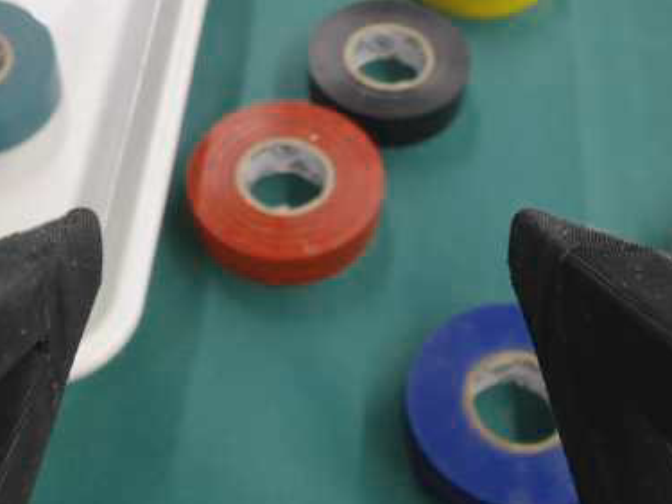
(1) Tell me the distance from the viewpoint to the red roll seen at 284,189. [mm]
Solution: ~444 millimeters
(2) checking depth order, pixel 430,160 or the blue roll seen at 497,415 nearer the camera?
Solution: the blue roll seen at 497,415
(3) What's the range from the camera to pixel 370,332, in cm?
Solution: ~41.5 centimeters
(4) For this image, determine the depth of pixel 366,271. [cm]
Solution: ~42.9 centimeters
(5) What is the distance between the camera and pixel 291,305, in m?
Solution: ~0.419 meters
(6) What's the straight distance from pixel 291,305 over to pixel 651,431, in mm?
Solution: ~287 millimeters
